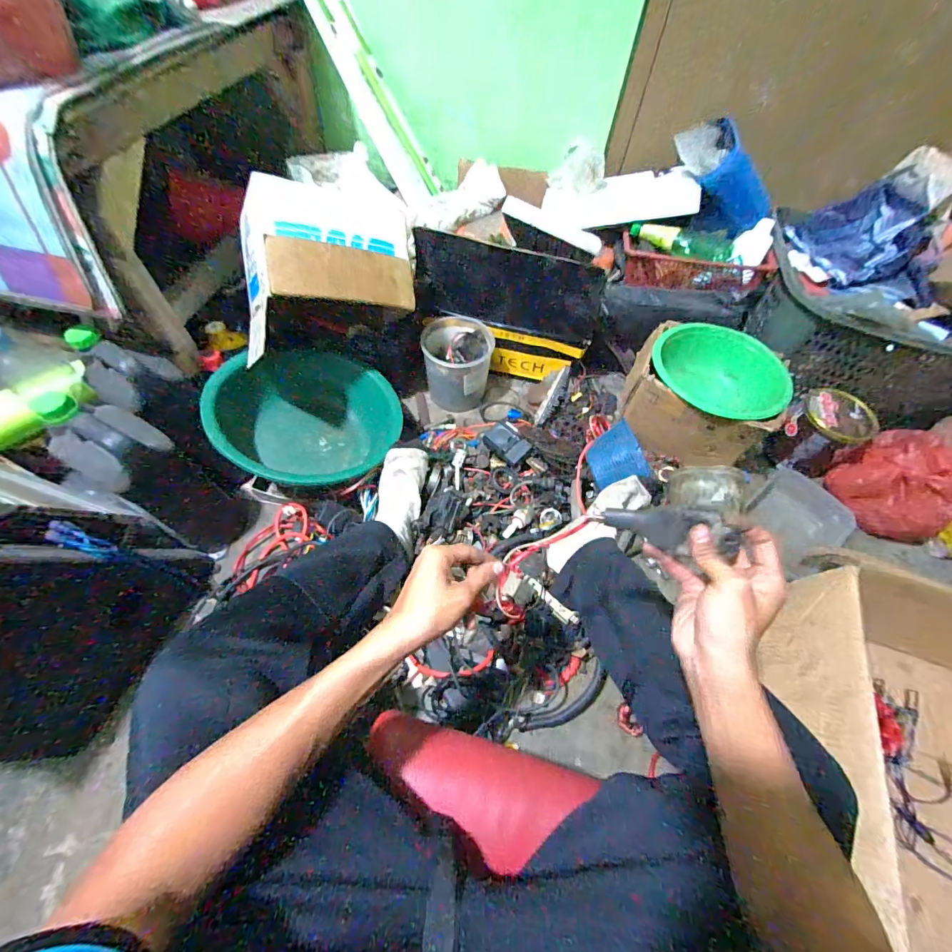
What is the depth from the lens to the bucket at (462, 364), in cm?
99.1
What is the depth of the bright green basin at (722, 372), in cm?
85.6
